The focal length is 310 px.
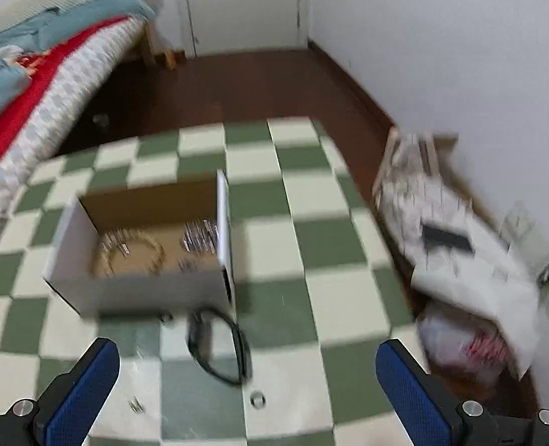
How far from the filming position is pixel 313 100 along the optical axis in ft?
4.92

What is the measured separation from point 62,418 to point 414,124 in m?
1.26

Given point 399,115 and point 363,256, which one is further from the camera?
point 399,115

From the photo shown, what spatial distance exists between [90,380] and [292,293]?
243 millimetres

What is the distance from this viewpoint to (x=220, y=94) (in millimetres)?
1540

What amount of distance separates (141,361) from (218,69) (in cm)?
193.5

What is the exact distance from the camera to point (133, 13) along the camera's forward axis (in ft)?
4.50

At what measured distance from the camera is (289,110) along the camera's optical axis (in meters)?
1.42

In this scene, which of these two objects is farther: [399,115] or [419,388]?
[399,115]

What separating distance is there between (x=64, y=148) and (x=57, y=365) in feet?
4.63

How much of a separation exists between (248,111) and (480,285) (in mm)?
1218

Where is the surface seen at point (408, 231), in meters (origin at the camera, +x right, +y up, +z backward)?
(0.318, -0.015, -0.687)

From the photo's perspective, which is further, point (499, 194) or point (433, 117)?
point (433, 117)

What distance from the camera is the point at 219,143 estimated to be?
47.3 cm

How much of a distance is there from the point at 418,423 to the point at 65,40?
1932 millimetres

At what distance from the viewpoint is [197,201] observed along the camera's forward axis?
338mm

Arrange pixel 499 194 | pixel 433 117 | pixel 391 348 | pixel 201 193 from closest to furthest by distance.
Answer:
1. pixel 391 348
2. pixel 201 193
3. pixel 499 194
4. pixel 433 117

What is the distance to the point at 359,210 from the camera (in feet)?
1.25

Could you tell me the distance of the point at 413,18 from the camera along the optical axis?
0.88 metres

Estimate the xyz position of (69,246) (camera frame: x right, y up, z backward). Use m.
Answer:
(-0.213, -0.020, -0.273)

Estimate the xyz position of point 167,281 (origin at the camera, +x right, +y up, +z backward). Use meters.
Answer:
(-0.090, -0.048, -0.247)

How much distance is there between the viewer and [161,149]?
465 mm

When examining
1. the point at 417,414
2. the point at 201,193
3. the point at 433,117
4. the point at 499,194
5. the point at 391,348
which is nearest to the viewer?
the point at 417,414
